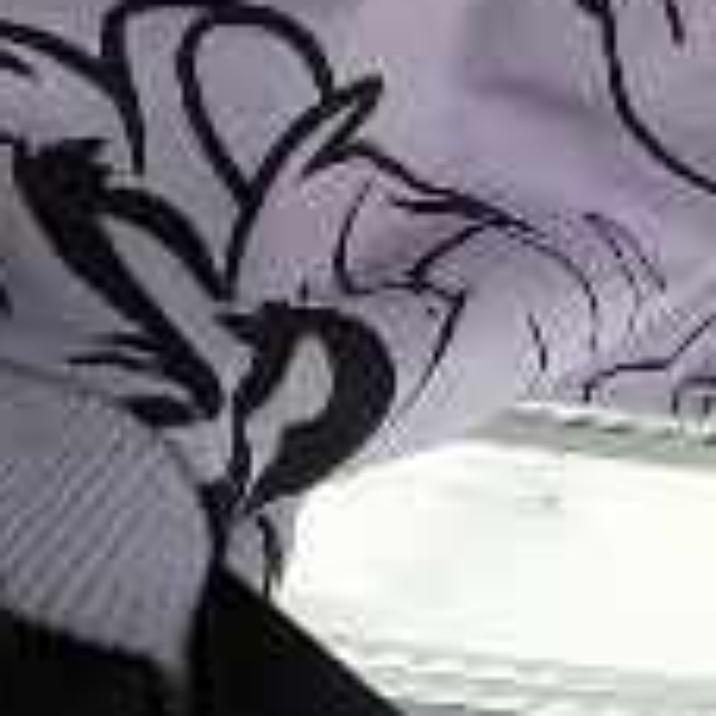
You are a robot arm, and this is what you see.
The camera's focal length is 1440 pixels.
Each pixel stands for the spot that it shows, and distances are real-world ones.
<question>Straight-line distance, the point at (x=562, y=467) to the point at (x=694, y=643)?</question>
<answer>7.5 cm</answer>
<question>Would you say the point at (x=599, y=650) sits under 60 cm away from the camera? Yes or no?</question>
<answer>yes</answer>
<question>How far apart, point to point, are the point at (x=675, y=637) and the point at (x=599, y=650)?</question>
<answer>2.2 cm</answer>
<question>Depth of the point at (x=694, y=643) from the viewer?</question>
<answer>44.1 cm</answer>
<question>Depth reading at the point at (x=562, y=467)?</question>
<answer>41.2 cm</answer>
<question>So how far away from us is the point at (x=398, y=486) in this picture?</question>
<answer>40.6 cm</answer>
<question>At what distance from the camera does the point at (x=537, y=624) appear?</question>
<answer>43.3 cm</answer>
